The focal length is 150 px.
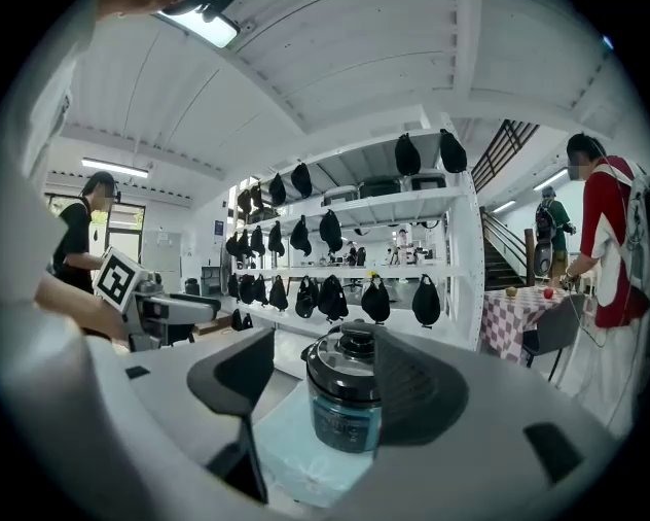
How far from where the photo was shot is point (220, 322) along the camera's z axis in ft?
7.43

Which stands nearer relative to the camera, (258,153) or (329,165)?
(329,165)

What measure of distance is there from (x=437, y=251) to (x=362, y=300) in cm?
436.5

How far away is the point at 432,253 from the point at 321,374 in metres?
5.18

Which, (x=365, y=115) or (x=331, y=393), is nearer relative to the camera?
(x=331, y=393)

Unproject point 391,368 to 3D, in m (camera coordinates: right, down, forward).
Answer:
(0.036, 0.059, 0.071)

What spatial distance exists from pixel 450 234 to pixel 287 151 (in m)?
2.22

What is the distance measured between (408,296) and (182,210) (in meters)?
6.05

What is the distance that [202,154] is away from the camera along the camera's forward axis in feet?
6.22

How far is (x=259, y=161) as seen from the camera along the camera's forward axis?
7.045 ft

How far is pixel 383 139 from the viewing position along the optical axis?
0.81 m

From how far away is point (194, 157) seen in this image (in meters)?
1.89

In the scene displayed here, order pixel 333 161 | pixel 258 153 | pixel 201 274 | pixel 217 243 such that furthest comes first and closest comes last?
pixel 217 243
pixel 201 274
pixel 258 153
pixel 333 161

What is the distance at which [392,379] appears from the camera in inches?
2.70

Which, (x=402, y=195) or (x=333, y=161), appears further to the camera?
(x=333, y=161)

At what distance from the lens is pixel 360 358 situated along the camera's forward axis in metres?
0.29

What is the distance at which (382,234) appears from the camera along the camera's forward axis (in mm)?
5585

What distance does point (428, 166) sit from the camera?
1.03 meters

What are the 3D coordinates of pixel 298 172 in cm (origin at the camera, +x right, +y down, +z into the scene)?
(-18.8, -62.9, 100.8)

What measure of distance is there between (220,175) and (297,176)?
2.69m

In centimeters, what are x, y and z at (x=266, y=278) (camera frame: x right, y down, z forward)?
(-47.9, 15.0, 123.1)

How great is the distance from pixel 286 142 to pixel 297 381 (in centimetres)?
285.6

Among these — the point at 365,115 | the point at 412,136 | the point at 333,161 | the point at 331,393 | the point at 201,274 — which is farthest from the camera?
the point at 201,274
